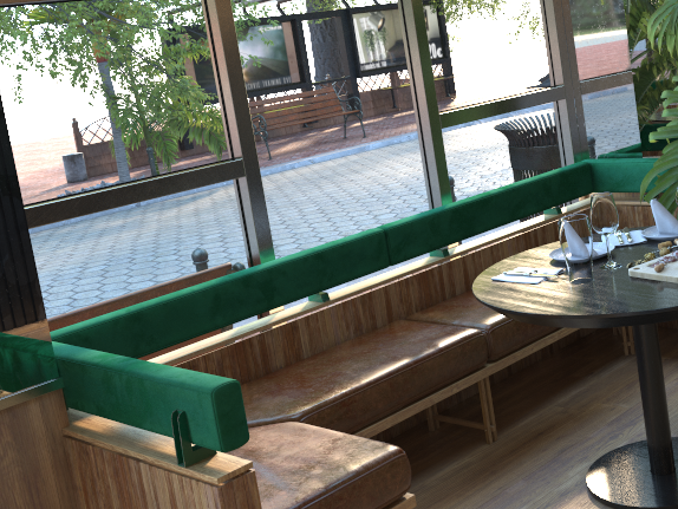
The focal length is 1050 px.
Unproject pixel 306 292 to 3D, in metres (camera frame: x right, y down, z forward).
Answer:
(-0.11, 0.14, 4.04)

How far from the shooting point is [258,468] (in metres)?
3.08

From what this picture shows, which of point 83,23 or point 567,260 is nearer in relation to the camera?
point 567,260

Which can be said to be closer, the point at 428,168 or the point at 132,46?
the point at 132,46

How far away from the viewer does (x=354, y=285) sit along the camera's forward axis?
431cm

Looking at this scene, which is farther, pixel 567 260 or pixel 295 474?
pixel 567 260

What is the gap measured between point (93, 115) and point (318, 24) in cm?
102

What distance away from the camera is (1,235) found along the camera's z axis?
3.09 m

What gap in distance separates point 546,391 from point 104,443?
2100 mm

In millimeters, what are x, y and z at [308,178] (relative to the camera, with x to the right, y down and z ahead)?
(-117, -303, 4273)

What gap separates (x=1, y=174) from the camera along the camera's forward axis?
3.08 m

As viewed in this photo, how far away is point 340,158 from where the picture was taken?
437 cm

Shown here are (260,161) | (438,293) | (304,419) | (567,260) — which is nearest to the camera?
(567,260)

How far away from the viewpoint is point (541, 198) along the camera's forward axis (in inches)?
191

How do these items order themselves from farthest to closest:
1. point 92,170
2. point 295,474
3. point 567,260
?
point 92,170
point 567,260
point 295,474

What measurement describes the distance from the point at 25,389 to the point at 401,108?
2.04 metres

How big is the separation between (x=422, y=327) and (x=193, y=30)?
1.41 m

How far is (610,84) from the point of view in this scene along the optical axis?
5019mm

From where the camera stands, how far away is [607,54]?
4.98 m

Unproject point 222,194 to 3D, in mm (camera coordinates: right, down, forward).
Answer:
(-422, -227, 4031)

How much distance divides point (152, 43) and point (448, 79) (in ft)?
4.77

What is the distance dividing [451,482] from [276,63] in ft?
5.63

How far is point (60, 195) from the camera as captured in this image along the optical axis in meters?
3.66
